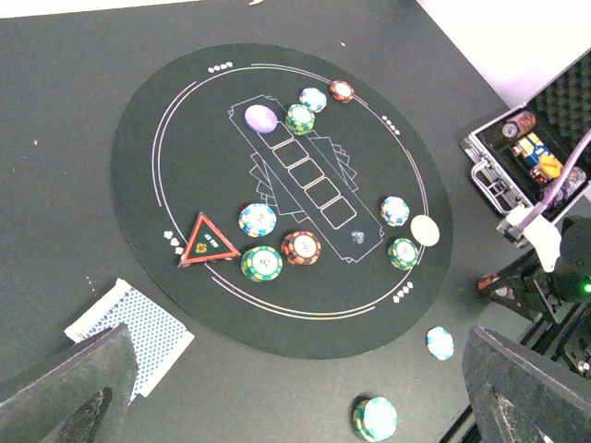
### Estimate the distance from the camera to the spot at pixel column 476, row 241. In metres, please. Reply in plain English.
Looks like 0.564 meters.

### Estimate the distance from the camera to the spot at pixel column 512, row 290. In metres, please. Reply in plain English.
Looks like 0.466 meters.

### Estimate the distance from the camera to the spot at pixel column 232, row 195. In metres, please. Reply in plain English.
Looks like 0.448 meters.

